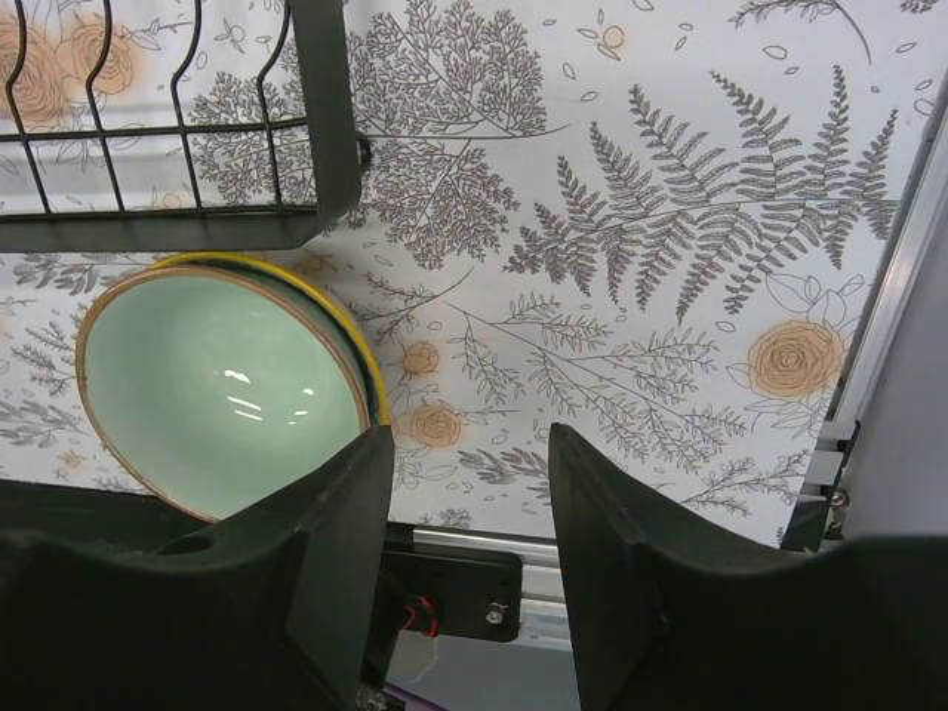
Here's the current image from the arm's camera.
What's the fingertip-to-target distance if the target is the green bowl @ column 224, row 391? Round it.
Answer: 0.16 m
